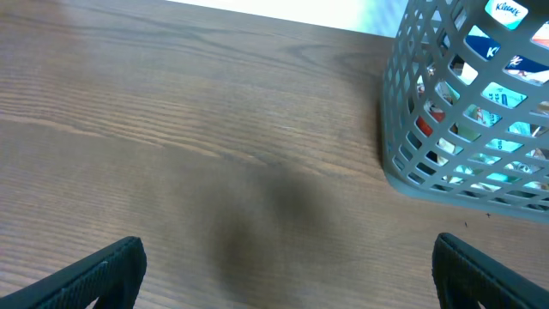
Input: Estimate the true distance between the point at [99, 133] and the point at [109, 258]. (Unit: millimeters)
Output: 353 millimeters.
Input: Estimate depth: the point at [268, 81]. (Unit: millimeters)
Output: 455 millimeters.
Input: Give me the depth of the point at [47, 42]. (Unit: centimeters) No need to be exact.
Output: 47 centimeters.
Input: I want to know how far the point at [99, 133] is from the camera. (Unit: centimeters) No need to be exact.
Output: 37 centimeters.
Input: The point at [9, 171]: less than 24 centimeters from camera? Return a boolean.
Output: False
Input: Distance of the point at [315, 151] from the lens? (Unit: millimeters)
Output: 383 millimeters.
